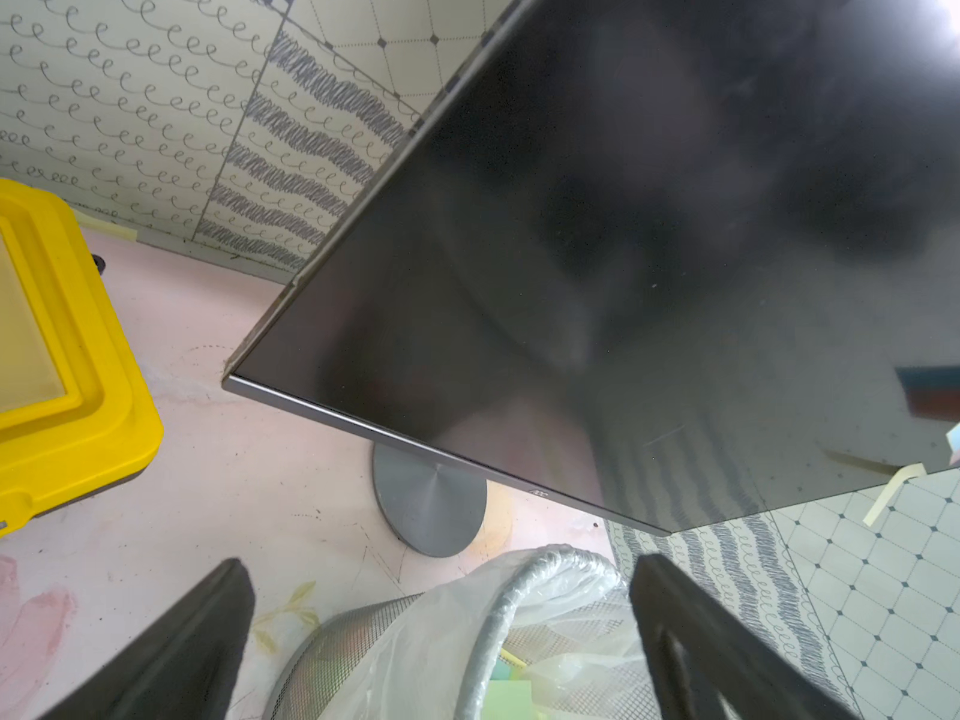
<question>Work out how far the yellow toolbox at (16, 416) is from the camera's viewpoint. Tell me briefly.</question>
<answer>7 inches or so.</answer>
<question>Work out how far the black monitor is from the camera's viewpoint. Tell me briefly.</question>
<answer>8 inches or so.</answer>
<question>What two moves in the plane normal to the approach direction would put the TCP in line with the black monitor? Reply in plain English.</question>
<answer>4 inches to the right and 1 inch up to line up with the black monitor.</answer>
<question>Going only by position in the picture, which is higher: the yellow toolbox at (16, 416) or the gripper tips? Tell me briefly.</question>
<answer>The yellow toolbox at (16, 416) is higher in the picture.</answer>
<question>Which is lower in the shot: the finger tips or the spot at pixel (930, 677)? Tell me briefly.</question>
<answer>In the shot, the spot at pixel (930, 677) appears lower than the finger tips.</answer>
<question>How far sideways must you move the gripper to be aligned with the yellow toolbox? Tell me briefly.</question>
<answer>8 inches to the left, approximately.</answer>
